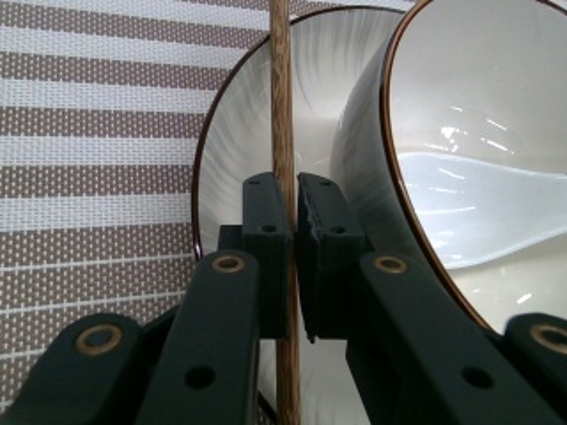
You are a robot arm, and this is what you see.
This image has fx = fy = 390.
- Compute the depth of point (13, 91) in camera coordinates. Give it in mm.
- 129 mm
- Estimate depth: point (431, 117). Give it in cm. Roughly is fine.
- 14 cm
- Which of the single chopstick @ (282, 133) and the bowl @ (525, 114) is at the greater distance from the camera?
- the bowl
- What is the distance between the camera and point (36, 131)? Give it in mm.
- 127 mm
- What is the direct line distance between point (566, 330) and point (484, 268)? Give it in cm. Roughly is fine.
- 9 cm
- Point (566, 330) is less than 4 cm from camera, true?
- no
